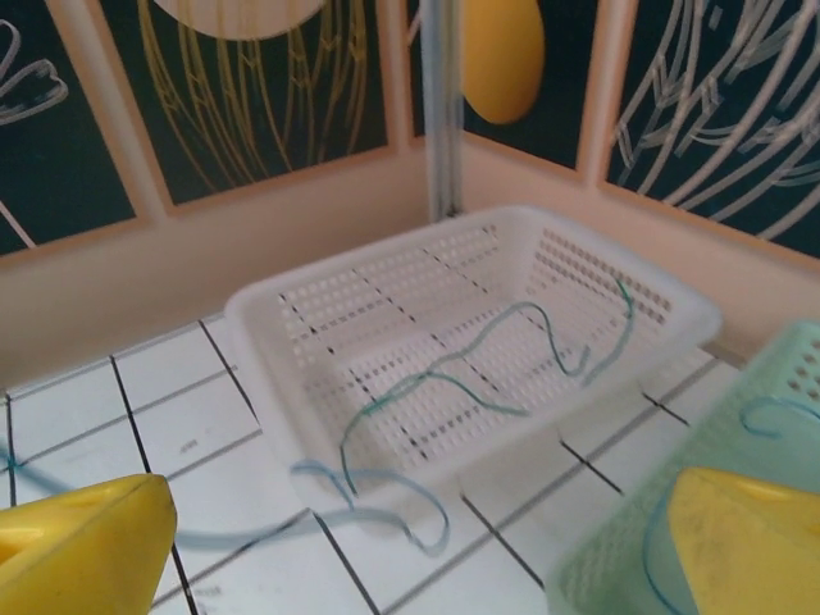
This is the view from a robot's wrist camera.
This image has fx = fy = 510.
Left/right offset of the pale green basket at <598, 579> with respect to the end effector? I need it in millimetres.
119 to the right
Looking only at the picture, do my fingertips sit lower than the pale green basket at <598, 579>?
no
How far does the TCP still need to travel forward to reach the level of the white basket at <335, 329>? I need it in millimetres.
390
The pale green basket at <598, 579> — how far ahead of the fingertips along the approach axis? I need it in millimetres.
144
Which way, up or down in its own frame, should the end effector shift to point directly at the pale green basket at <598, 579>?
down
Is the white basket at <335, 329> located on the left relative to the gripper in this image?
yes
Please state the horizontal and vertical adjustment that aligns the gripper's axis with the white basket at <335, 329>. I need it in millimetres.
80 to the left, 176 down
